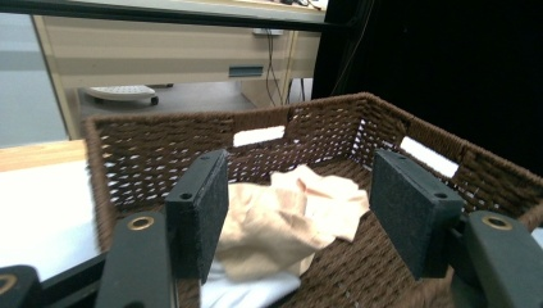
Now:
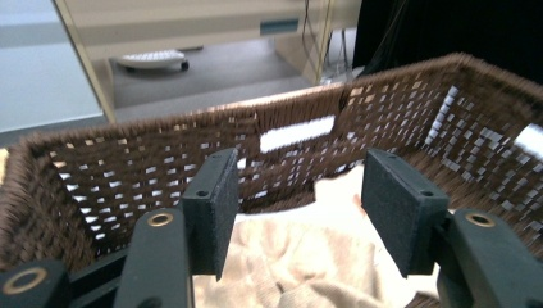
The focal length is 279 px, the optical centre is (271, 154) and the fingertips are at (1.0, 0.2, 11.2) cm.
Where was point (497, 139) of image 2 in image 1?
[390, 147]
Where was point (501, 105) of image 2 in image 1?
[390, 125]
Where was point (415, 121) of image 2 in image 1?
[342, 136]
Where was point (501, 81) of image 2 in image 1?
[388, 109]
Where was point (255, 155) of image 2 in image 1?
[229, 147]
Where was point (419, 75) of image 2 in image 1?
[340, 103]
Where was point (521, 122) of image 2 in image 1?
[401, 135]
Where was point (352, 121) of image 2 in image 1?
[297, 130]
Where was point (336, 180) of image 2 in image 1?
[287, 173]
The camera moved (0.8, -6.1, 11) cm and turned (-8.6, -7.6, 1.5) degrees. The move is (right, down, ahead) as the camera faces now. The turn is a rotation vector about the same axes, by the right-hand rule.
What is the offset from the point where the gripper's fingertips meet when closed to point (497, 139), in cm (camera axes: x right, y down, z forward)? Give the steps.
Same point in image 1: (390, 147)
Lens distortion: small
Without the rotation = (390, 147) rotated by (8.6, 7.6, -1.5) degrees = (438, 99)
Parallax in x = 438 − 497 = -59 px
Pixels from centre = 438 − 271 = 167 px
Depth = (focal length × move right − pixels from centre × move ahead) / parallax = (279 × 0.8 − 167 × 11) / (-59) = (223.2 − 1837) / (-59) = -1613.8 / (-59) = 27.4 cm
Right of the camera ≈ 22.4 cm
Down from the camera ≈ -1.5 cm
From the fingertips = (right, down, depth) − fingertips = (22.4, -1.5, 27.4) − (1.0, 0.2, 11.2) = (21.4, -1.7, 16.2) cm
If I closed now, would that point be between the fingertips? no
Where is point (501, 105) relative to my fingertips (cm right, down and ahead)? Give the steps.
Same point in image 1: (390, 125)
Lens distortion: small
Without the rotation = (390, 125) rotated by (8.6, 7.6, -1.5) degrees = (440, 74)
Parallax in x = 440 − 501 = -61 px
Pixels from centre = 440 − 271 = 169 px
Depth = (focal length × move right − pixels from centre × move ahead) / parallax = (279 × 0.8 − 169 × 11) / (-61) = (223.2 − 1859) / (-61) = -1635.8 / (-61) = 26.8 cm
Right of the camera ≈ 22.3 cm
Down from the camera ≈ -4.7 cm
From the fingertips = (right, down, depth) − fingertips = (22.3, -4.7, 26.8) − (1.0, 0.2, 11.2) = (21.3, -4.9, 15.6) cm
If I closed now, would that point be between the fingertips? no
